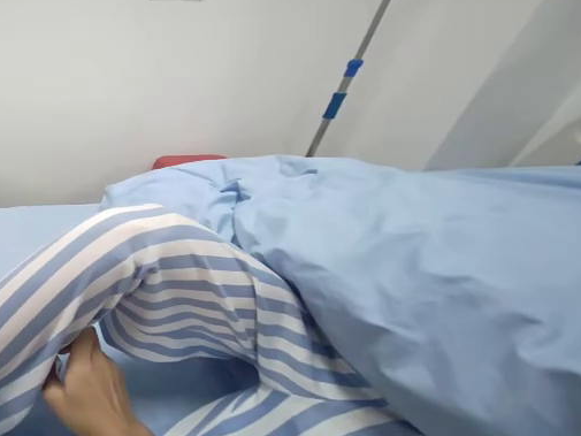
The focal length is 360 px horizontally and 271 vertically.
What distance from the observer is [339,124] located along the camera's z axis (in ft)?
5.003

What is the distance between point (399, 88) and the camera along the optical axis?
144.1cm

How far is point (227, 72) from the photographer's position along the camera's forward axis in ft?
4.215

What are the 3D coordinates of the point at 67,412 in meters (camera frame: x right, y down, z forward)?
(-0.172, 0.236, 0.295)

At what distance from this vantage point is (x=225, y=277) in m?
0.360

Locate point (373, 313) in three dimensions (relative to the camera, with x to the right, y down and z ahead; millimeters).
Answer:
(59, 106, 413)

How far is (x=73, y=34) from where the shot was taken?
933 mm

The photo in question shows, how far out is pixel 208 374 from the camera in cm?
55.8

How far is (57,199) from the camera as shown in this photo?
1.112 metres

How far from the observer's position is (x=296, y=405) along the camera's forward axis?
465 mm

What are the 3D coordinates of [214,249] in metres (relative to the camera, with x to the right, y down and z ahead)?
(-0.056, 0.039, 0.351)

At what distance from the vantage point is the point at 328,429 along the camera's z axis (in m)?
0.452

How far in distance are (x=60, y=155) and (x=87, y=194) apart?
229 millimetres
